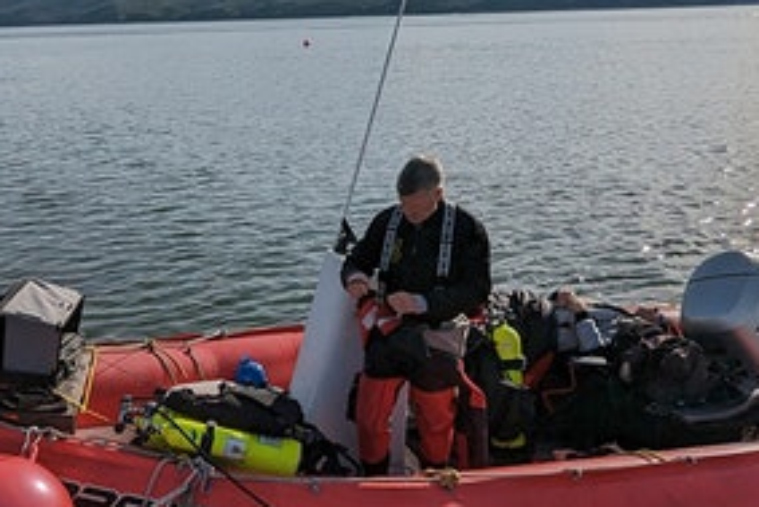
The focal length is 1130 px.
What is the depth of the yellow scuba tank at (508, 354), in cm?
584.0
